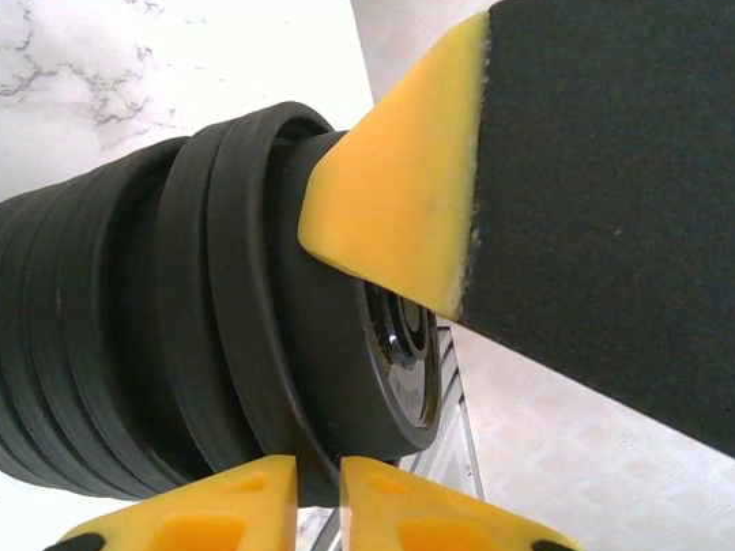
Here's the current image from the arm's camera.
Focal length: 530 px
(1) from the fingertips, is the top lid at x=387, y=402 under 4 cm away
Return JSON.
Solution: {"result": true}
